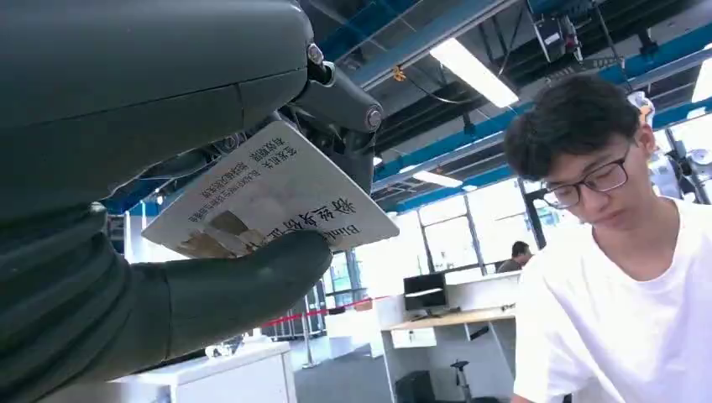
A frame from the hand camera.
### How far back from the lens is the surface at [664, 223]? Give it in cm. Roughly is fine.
~53 centimeters

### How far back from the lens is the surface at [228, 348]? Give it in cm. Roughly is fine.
~57 centimeters

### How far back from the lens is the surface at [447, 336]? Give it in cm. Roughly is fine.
~234 centimeters

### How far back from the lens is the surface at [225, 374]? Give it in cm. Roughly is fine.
~54 centimeters

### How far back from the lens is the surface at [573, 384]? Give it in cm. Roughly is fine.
~64 centimeters

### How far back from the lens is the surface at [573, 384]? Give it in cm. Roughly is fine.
~64 centimeters

